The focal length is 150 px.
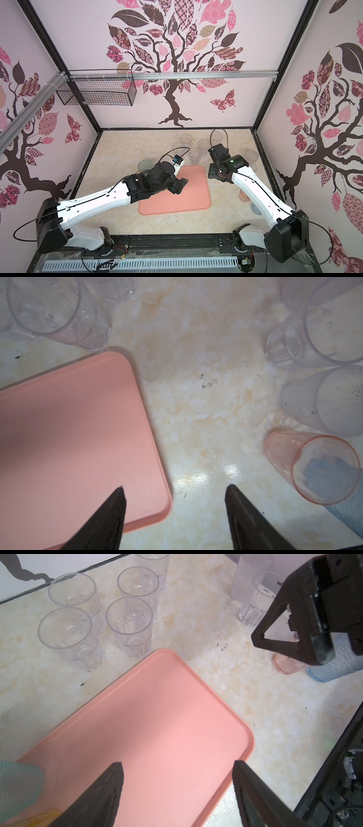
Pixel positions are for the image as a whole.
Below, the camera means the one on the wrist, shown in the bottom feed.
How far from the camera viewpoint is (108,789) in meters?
0.078

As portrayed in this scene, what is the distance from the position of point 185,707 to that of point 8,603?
19.24 inches

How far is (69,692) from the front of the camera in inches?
11.67

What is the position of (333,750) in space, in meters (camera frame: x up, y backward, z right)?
(-0.112, -0.318, 0.303)

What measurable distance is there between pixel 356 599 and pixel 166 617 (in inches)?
13.76

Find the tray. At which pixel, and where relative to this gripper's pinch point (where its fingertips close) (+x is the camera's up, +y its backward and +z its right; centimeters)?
(168, 707), offset (1.6, -21.1, -2.1)

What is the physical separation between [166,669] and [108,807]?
10.68 inches

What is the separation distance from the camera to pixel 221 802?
0.265 metres

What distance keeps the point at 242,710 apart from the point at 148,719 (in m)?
0.193

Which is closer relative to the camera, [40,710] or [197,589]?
[40,710]

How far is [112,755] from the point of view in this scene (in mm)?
267

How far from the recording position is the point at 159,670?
33.1cm

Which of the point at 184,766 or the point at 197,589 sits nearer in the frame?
the point at 184,766

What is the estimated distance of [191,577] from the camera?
449 mm

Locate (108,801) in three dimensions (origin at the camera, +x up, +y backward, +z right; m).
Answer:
(-0.054, -0.081, -0.038)

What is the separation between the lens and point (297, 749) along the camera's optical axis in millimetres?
311

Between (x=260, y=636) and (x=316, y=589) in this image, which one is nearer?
(x=316, y=589)

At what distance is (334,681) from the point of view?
14.80 inches
